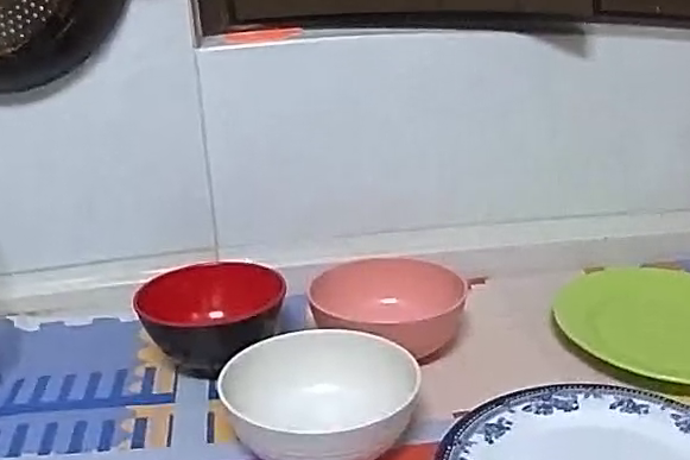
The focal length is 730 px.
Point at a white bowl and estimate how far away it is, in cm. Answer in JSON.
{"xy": [315, 403], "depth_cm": 47.8}
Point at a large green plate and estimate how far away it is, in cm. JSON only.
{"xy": [652, 322], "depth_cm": 55.0}
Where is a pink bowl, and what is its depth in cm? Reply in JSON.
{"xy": [400, 290], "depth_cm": 58.7}
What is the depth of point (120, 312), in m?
0.642
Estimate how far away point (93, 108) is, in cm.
57.8
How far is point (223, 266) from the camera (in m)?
0.588
